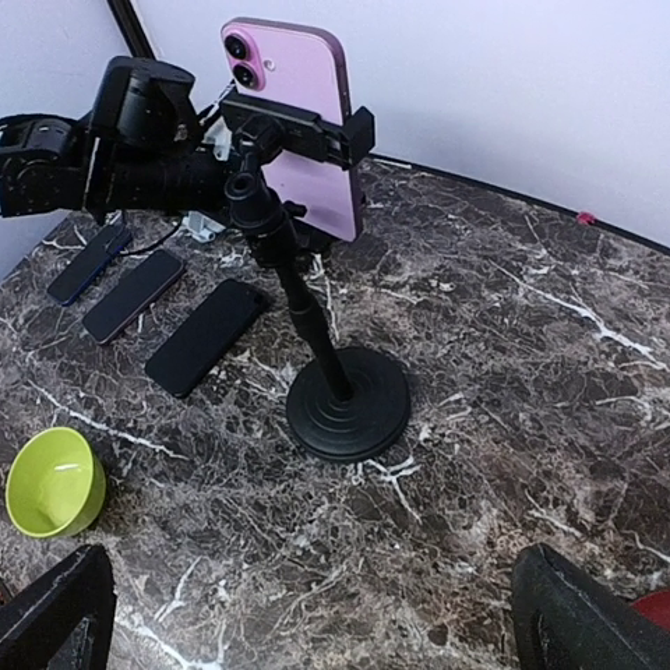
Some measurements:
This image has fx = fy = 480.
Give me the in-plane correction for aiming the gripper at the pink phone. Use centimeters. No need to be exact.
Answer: Left 1 centimeter, then up 12 centimeters.
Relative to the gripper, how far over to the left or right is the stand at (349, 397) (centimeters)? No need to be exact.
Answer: Right 3 centimeters.
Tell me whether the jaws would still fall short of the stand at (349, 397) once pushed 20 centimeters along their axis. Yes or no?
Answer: Yes.
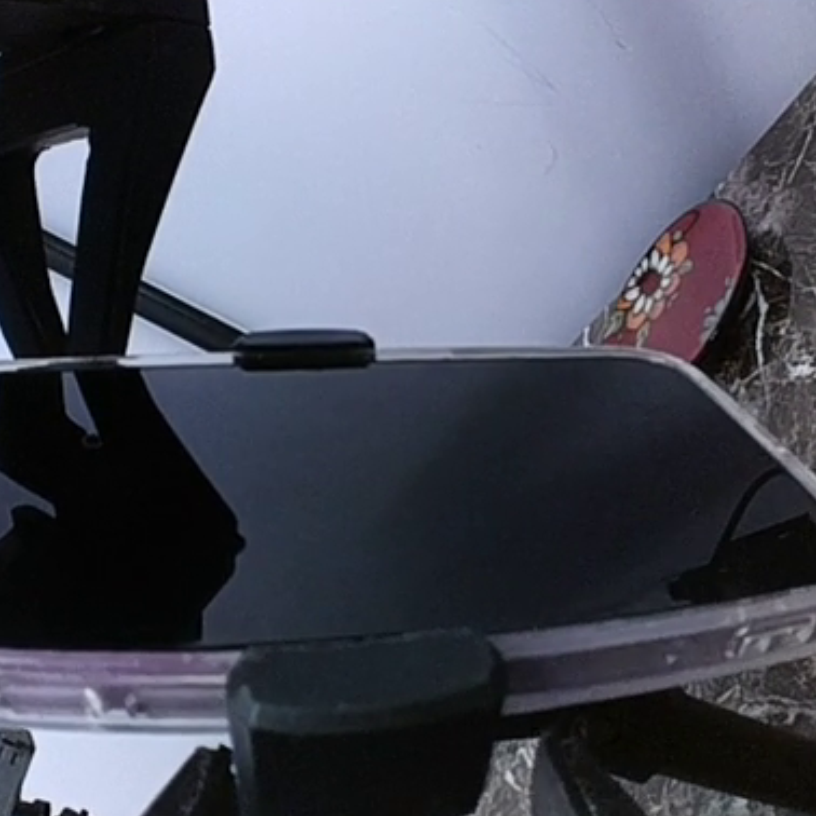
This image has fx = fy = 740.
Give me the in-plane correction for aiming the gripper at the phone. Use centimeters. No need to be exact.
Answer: Left 4 centimeters, then up 4 centimeters.
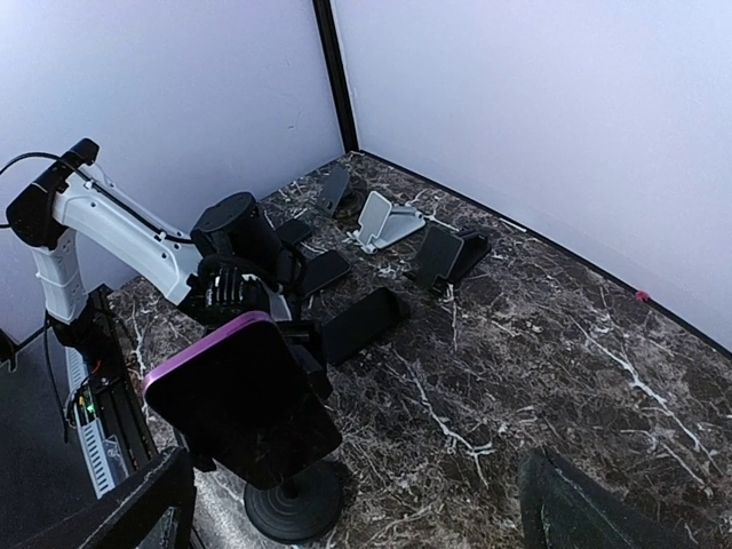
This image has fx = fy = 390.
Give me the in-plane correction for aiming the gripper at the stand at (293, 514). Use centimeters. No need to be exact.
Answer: Left 7 centimeters, then down 30 centimeters.
